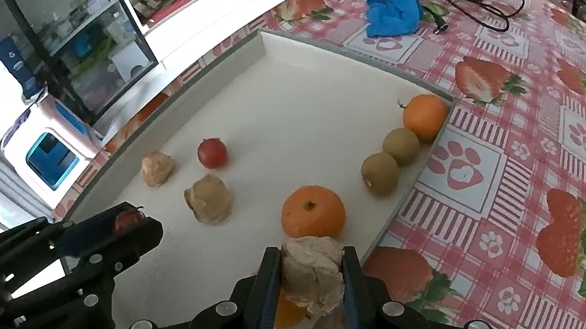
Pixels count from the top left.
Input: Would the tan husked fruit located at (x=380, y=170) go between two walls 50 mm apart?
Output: Yes
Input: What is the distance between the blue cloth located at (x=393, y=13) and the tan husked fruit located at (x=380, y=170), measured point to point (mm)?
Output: 251 mm
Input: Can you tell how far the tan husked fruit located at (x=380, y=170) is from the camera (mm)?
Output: 173 mm
